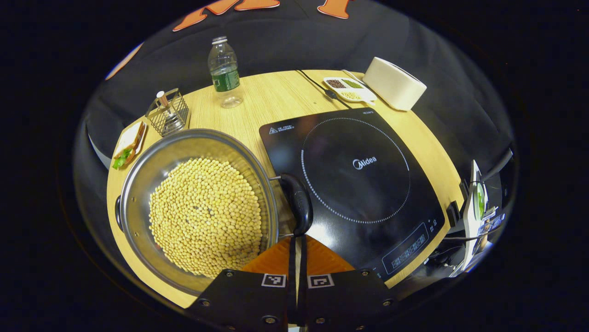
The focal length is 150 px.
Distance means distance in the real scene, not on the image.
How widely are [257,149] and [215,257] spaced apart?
0.606ft

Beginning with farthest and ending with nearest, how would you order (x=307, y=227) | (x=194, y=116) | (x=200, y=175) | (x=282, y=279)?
(x=194, y=116), (x=200, y=175), (x=307, y=227), (x=282, y=279)

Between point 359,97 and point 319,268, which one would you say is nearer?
point 319,268

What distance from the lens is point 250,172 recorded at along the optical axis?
0.538 ft

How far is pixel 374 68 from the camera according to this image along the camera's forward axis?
12.13 inches

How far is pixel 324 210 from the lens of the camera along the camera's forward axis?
14.5cm

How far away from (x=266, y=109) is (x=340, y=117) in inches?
5.90

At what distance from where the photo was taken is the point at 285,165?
0.546 ft

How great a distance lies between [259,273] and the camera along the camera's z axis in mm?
63

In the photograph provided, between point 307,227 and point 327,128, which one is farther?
point 327,128

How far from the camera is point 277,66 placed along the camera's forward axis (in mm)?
404

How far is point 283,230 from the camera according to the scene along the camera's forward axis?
6.43 inches

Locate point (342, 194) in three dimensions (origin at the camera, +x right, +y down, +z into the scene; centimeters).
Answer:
(5.4, 3.3, 15.4)

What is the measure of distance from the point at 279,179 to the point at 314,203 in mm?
47

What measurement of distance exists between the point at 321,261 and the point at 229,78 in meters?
0.33

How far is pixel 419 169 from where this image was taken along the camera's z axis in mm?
179

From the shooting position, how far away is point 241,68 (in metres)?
0.36

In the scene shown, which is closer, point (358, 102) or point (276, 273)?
point (276, 273)

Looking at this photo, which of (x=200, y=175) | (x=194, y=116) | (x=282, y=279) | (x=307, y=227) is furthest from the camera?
(x=194, y=116)

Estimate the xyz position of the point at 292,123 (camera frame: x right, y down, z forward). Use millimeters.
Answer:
(-2, -72, 196)

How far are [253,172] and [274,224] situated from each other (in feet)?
0.22

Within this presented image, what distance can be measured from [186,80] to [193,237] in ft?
1.66

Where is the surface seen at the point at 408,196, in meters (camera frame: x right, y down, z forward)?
(0.161, 0.045, 0.157)
